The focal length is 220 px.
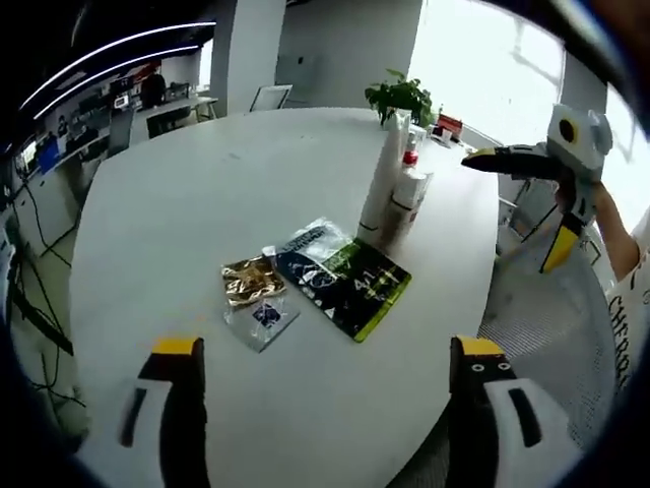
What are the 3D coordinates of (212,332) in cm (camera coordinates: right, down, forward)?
(-11.6, 8.9, 17.6)

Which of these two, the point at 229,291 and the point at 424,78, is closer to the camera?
the point at 229,291

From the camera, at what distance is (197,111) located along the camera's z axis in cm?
228.7

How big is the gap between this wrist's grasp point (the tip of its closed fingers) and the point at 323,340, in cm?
8.2

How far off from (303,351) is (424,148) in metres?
0.92

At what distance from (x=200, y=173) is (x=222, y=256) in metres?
0.28

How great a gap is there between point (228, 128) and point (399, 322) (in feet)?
2.77

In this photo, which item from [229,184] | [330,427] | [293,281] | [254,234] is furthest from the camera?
[229,184]

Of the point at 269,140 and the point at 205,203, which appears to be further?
the point at 269,140

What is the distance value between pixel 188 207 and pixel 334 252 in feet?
0.86

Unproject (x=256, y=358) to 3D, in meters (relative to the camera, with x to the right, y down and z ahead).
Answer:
(-0.067, 0.106, 0.169)

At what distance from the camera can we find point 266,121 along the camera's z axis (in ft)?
2.58

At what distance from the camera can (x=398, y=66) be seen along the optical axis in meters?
1.83

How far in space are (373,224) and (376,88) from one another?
0.99 meters

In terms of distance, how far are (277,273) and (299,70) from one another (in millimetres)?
3568

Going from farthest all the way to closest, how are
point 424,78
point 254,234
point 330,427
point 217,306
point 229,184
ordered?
point 424,78
point 229,184
point 254,234
point 217,306
point 330,427

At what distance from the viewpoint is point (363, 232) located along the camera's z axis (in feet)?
0.93

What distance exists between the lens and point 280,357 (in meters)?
0.17

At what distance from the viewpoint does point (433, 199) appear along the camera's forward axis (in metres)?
0.45

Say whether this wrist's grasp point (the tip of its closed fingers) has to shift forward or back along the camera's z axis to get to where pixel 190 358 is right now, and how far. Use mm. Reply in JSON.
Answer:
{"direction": "back", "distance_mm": 54}

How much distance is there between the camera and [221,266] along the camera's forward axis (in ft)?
0.77

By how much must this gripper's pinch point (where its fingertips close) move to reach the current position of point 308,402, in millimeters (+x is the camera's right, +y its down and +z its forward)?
(-16, 86, 23)

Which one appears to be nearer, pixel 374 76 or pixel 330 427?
pixel 330 427

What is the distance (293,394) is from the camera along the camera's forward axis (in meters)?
0.15

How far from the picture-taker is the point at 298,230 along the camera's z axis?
304 millimetres

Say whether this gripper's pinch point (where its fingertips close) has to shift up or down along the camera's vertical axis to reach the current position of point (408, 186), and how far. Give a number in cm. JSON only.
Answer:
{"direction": "up", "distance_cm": 11.5}

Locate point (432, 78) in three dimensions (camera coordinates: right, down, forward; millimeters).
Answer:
(1195, -1909, 1721)
